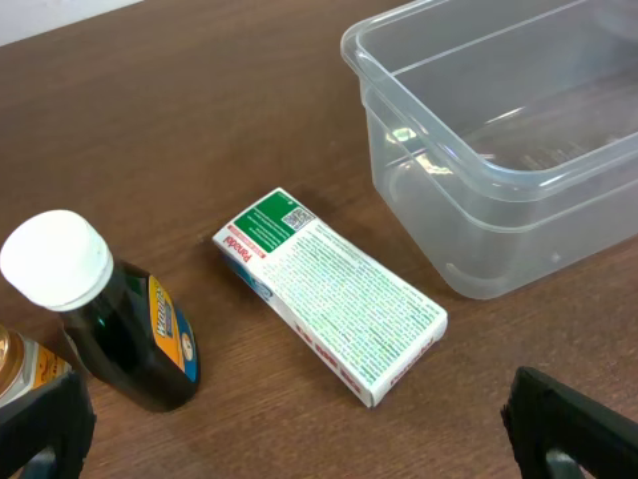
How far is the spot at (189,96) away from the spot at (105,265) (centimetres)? 27.4 centimetres
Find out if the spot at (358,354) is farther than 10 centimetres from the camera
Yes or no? yes
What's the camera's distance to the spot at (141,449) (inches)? 7.9 inches
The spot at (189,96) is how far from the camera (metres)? 0.376 metres
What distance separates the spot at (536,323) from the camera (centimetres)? 21.6 centimetres
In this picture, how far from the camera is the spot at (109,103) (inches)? 15.2 inches
